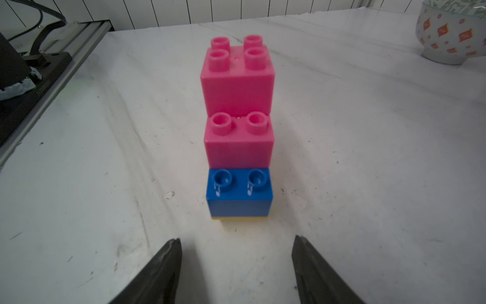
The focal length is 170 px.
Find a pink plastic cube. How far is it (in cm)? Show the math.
Location: (238, 138)
Edges: (204, 141), (274, 139)
Span in pixels = sqrt((274 - 204)^2 + (141 - 139)^2) = 70 px
Physical span: about 3.1 cm
Distance from the camera = focal length * physical span / span in pixels = 170 * 3.1 / 70 = 7.5 cm
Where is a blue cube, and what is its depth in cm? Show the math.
Location: (238, 194)
Edges: (206, 193), (272, 192)
Span in pixels = sqrt((272 - 206)^2 + (193 - 192)^2) = 66 px
Physical span: about 3.2 cm
Distance from the camera = focal length * physical span / span in pixels = 170 * 3.2 / 66 = 8.2 cm
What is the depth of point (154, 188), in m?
0.124
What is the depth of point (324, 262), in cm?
7.4
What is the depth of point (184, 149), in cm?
14.8
